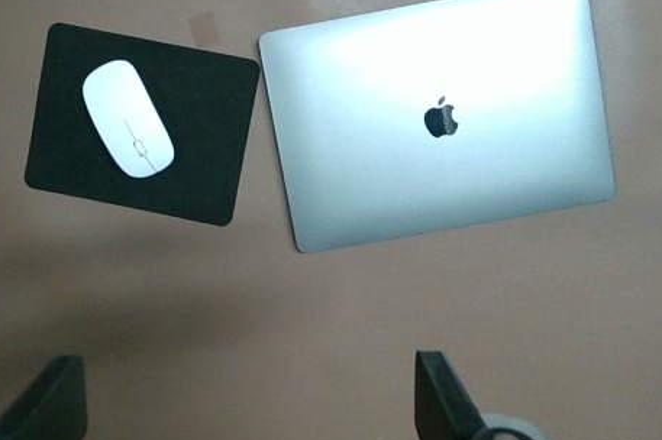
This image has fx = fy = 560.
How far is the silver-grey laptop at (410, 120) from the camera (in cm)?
51.9
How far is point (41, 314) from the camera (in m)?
0.559
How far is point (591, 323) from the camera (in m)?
0.538
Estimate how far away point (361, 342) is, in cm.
54.9
